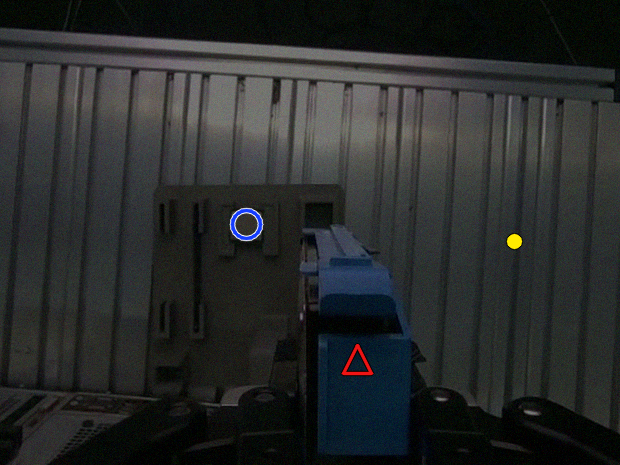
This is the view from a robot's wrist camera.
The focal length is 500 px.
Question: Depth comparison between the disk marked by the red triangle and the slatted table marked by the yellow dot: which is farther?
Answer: slatted table

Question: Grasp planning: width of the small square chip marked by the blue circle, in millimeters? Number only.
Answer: 33

